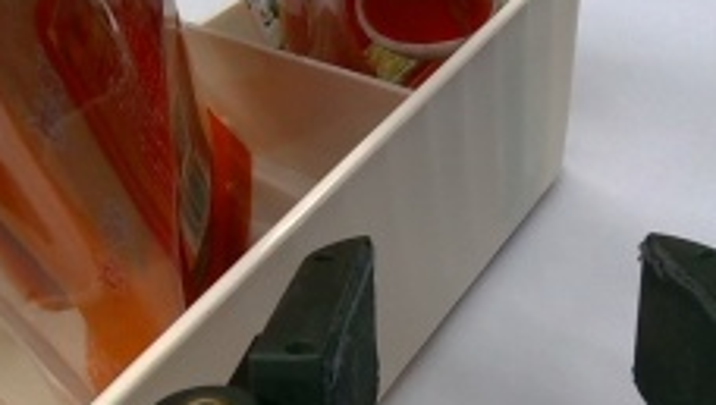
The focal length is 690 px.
Need depth of the bin @ (485, 127) from the camera. In centimeters, please.
Answer: 17.2 cm.
Need depth of the spot at (453, 158) from the camera. In centimeters, please.
Answer: 16.5 cm.
Need depth of the spot at (497, 1) from the camera. In centimeters, please.
Answer: 16.3 cm.
Need depth of the spot at (142, 378) from the camera. In centimeters, please.
Answer: 8.7 cm.
Need depth of the spot at (547, 193) from the camera. In centimeters, please.
Answer: 24.0 cm.
Need depth of the spot at (695, 381) from the camera. In centimeters, please.
Answer: 7.8 cm.
